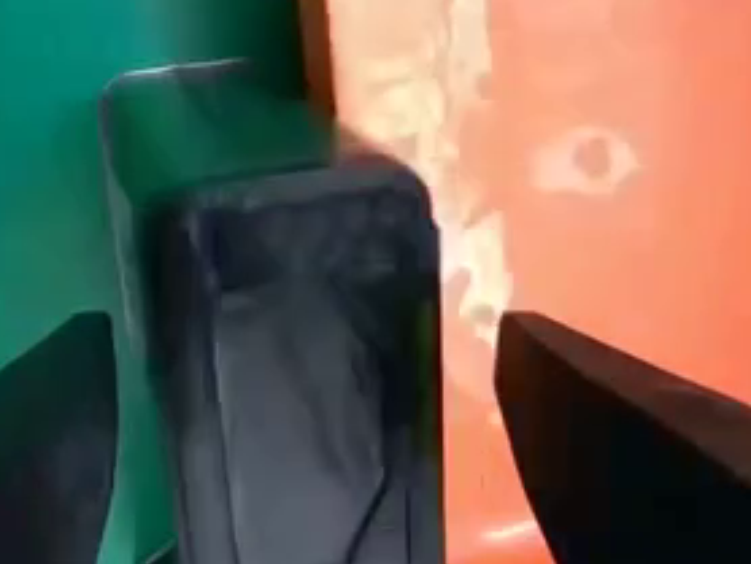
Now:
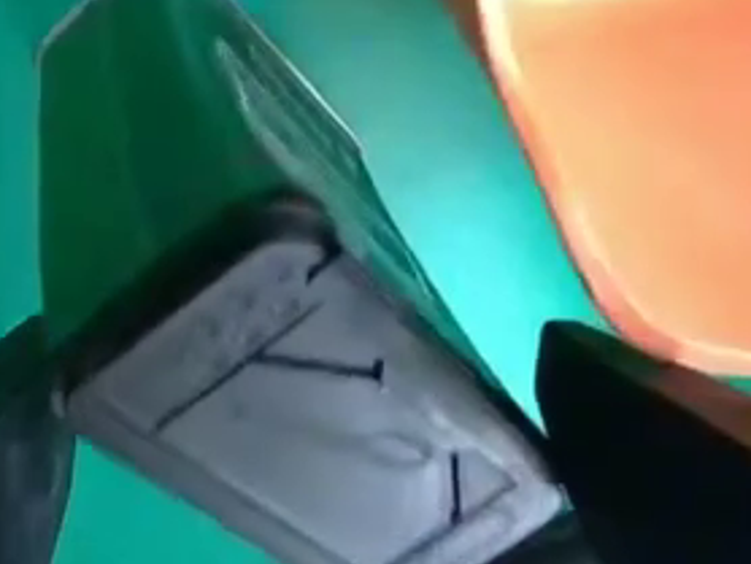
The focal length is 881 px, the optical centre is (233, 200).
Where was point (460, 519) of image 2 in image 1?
moved
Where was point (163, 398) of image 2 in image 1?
moved
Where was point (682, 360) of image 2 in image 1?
moved
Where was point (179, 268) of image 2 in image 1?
moved
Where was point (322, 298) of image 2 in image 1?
moved
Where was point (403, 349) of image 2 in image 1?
moved
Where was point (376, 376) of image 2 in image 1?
moved
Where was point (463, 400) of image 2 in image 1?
moved
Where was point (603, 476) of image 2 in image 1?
on the gripper
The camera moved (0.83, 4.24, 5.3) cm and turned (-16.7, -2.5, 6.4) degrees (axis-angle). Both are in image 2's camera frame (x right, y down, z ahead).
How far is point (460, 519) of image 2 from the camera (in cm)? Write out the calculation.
Same point in image 1: it moved, so can't triangulate
Depth ≈ 9.4 cm
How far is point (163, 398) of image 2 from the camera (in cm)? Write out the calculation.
Same point in image 1: it moved, so can't triangulate
Depth ≈ 8.0 cm
